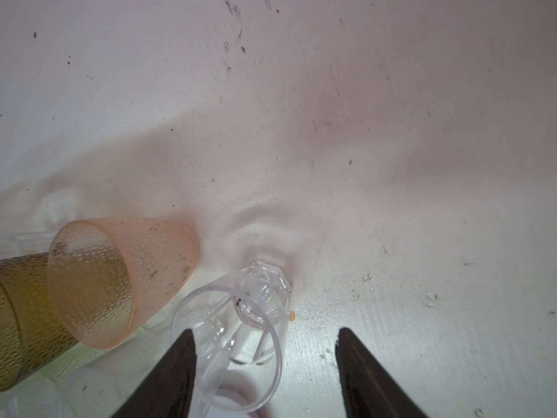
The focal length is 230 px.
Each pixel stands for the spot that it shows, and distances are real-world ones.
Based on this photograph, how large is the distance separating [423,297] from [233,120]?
7.31 inches

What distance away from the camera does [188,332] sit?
0.087 meters

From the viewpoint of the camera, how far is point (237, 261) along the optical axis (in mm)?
197

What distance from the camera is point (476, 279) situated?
0.156 meters

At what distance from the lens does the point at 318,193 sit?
17.6 cm

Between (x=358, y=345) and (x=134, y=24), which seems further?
(x=134, y=24)

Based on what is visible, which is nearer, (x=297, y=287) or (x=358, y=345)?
(x=358, y=345)

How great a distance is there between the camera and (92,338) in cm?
14.1

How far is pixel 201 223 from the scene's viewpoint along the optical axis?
0.204 meters

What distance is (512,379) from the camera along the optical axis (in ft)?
0.509

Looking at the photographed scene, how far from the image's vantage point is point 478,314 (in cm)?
15.7

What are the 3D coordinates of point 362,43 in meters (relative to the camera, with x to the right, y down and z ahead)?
(0.057, -0.106, 0.164)

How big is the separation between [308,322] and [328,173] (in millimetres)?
109

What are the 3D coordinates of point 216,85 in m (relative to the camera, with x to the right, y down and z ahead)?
(-0.053, -0.097, 0.193)

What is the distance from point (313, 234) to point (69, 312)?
173 millimetres

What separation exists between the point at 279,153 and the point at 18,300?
7.45 inches
